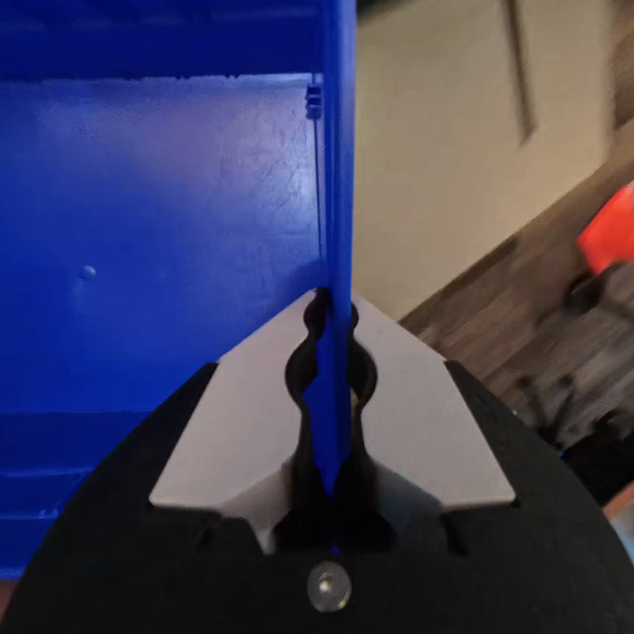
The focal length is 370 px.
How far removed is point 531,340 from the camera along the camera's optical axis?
1.821 meters

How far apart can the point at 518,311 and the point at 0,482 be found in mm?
1867

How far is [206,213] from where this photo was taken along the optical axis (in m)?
0.203

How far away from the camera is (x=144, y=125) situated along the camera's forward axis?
18.9 cm

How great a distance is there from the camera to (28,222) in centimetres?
20.7

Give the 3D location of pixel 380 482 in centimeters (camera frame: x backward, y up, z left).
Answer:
(-6.8, -3.1, -1.2)

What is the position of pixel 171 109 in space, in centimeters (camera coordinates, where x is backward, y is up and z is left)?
(-18.5, 9.8, 6.8)

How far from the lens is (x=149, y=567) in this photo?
0.180ft

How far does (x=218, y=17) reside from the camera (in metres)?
0.136

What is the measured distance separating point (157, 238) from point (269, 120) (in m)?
0.085

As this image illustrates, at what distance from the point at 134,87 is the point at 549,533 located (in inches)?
8.85

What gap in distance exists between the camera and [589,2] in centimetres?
51.3

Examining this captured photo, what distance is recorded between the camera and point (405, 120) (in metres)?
0.476

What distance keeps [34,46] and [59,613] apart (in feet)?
0.630

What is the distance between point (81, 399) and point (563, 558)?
271 mm

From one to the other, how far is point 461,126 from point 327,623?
586mm

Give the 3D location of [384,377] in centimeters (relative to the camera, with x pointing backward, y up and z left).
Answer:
(-8.9, -1.5, -1.7)

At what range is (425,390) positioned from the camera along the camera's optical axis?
0.085m
